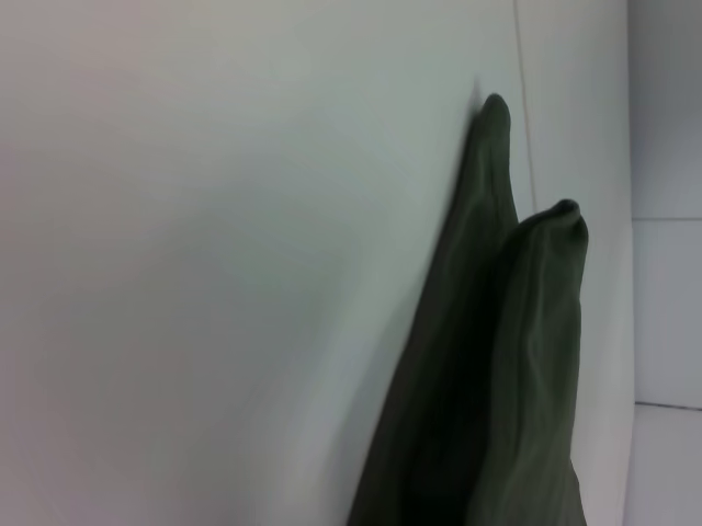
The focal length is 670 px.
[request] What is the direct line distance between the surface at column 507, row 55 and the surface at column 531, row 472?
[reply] My estimate is 20 cm.
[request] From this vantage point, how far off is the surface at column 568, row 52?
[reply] Close to 47 cm.
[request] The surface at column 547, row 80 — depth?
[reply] Maybe 41 cm.
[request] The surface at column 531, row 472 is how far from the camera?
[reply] Roughly 21 cm from the viewpoint.
